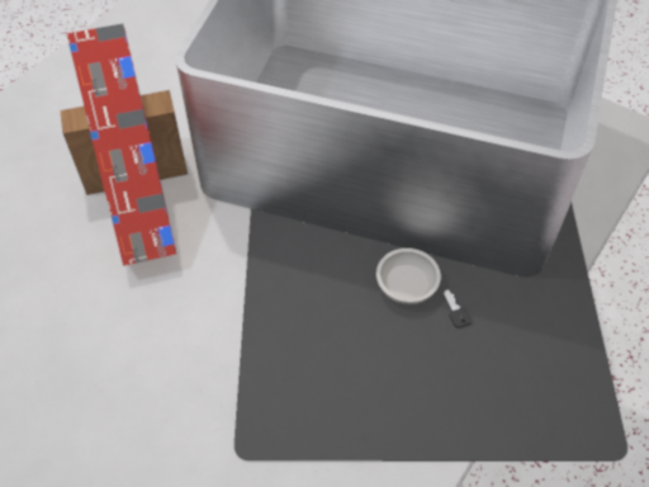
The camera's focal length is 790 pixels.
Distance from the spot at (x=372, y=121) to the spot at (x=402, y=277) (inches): 6.9 inches
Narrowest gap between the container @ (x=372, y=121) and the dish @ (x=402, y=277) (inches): 0.5 inches
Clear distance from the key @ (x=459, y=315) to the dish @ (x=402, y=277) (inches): 0.4 inches
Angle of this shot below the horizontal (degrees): 54 degrees
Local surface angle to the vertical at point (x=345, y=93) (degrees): 90 degrees
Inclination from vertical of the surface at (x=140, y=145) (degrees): 45 degrees
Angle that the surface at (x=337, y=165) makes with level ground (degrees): 90 degrees
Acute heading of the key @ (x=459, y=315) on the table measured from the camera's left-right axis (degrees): 71 degrees
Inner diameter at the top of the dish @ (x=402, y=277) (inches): 2.1 inches
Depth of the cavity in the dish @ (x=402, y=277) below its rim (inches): 0.5 inches
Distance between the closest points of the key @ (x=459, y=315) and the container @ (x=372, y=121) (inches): 1.5 inches
